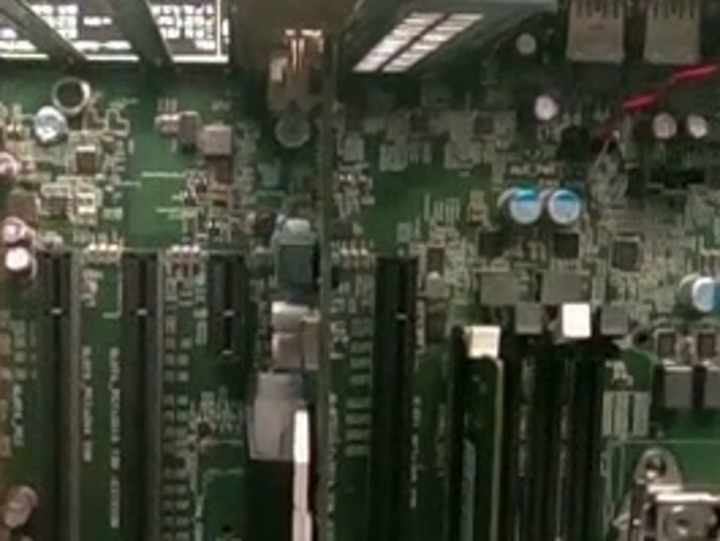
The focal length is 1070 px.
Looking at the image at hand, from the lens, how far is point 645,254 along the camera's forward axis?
10.70 inches

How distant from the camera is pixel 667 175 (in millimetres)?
262

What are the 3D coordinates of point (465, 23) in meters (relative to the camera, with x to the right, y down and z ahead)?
(0.017, -0.040, 0.177)

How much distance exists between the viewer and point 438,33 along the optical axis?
188 millimetres

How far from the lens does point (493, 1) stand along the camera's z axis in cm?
15.6

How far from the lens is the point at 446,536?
269 mm

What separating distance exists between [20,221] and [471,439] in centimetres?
11.7

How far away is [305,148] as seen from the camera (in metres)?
0.261

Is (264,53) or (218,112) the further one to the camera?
(218,112)

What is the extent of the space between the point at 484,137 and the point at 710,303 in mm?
68

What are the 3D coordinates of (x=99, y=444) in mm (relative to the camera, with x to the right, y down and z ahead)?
(-64, 43, 259)

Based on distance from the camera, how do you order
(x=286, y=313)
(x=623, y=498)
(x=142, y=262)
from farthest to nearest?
(x=623, y=498) → (x=142, y=262) → (x=286, y=313)

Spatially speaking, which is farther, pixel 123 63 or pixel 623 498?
pixel 623 498

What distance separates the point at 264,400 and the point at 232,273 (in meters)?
0.059

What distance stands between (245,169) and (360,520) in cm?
9.1

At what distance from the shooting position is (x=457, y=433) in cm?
26.7

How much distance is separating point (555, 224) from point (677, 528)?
0.269ft

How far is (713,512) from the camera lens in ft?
0.907

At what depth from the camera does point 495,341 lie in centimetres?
24.9

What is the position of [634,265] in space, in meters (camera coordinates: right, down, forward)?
(0.067, -0.001, 0.272)

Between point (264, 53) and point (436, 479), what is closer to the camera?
point (264, 53)

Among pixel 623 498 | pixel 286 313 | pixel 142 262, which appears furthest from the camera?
pixel 623 498

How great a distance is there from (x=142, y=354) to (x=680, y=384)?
13.2 centimetres
